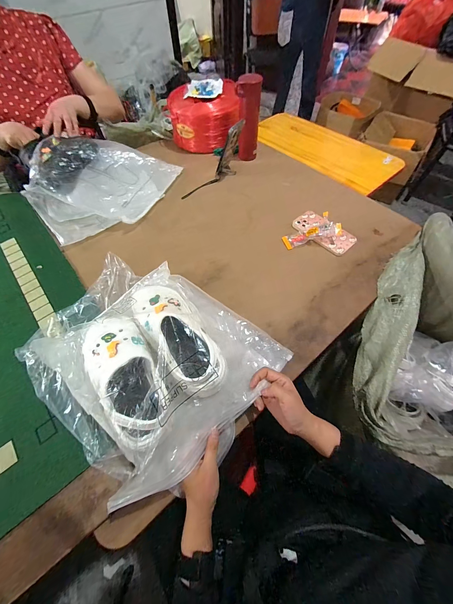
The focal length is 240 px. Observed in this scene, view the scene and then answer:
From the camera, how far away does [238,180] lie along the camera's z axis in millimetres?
751

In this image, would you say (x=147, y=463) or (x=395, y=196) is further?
(x=395, y=196)

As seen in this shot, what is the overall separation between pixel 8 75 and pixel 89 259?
672mm

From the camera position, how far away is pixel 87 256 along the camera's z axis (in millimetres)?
605

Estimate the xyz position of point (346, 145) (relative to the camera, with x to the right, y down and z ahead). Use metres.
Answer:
(0.438, -0.571, 0.860)

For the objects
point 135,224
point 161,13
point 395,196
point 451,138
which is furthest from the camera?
point 161,13

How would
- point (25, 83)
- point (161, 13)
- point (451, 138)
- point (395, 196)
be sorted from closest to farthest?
point (25, 83), point (451, 138), point (395, 196), point (161, 13)

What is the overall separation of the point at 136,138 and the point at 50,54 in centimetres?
32.0

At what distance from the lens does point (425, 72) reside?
1321 millimetres

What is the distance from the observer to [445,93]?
130.3 centimetres

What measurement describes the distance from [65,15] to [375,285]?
246.3cm

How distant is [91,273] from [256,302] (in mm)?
412

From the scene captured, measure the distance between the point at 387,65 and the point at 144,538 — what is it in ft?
8.529

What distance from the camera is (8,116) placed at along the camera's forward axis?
0.751 metres

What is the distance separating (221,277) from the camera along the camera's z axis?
58.2 centimetres

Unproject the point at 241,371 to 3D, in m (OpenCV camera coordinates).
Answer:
(0.028, 0.126, 0.429)

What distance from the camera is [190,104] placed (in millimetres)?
776

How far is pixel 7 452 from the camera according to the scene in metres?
0.393

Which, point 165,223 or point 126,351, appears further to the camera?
point 165,223

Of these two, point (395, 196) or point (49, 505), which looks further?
point (395, 196)

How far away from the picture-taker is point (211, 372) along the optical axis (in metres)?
0.378

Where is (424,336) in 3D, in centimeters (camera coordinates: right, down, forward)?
(49.8, 8.7, 59.3)

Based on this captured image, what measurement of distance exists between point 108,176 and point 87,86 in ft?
1.315
